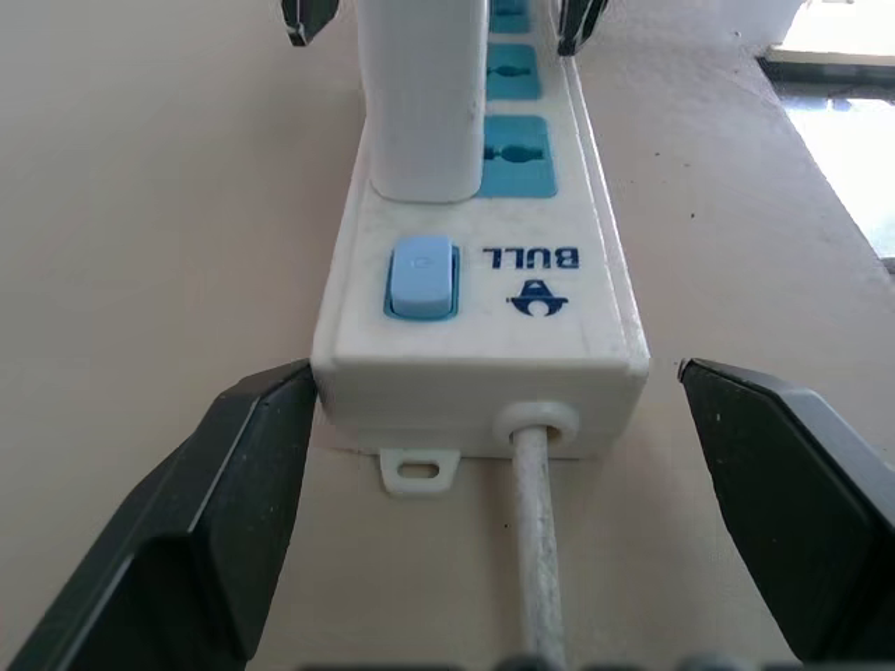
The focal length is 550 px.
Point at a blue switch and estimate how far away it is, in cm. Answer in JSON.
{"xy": [424, 266], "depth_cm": 9.4}
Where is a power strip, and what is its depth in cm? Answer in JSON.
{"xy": [539, 343], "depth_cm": 8.8}
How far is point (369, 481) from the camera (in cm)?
11.0
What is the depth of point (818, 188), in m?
0.17
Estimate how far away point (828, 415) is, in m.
0.07
